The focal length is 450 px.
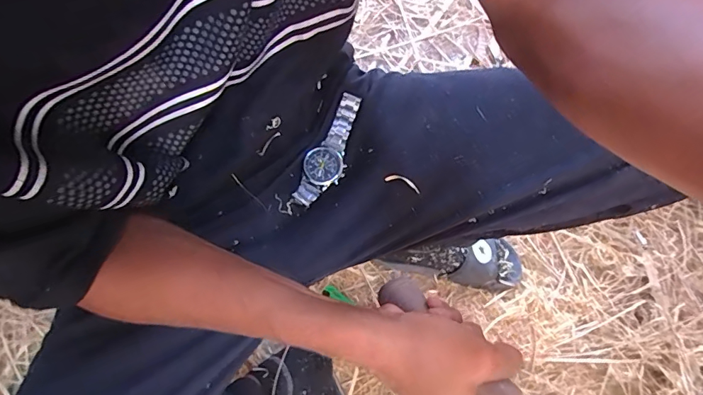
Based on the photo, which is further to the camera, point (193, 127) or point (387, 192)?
point (387, 192)

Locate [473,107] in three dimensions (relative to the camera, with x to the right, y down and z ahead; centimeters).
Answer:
(10.8, -7.9, 39.4)

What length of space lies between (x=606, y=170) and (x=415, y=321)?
201 millimetres

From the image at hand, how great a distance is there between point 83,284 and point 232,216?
0.442 feet

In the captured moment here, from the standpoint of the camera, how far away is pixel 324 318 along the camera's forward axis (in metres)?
0.285

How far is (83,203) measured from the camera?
26.6cm

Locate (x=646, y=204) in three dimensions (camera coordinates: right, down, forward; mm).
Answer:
(251, 6, 379)

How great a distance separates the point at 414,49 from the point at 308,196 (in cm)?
51.5

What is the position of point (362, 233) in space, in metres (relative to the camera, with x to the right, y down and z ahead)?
(0.010, 0.033, 0.412)

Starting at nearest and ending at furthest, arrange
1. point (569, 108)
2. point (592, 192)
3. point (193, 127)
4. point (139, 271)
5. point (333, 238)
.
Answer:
point (569, 108), point (139, 271), point (193, 127), point (592, 192), point (333, 238)

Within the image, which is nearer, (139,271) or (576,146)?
(139,271)

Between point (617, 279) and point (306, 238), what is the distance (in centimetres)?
59.4

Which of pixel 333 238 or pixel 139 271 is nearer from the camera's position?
pixel 139 271

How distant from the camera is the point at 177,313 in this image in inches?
11.75

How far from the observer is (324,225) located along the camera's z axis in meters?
0.421

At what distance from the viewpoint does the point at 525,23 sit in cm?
21.4

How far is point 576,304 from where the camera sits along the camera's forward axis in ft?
2.392

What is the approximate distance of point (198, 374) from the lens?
0.389m

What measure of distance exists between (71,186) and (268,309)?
0.446ft

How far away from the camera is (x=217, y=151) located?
14.54 inches

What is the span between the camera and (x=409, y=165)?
40.1 cm

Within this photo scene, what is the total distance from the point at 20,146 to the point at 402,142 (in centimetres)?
28.3

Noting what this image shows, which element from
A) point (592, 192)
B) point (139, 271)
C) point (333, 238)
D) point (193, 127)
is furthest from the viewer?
point (333, 238)
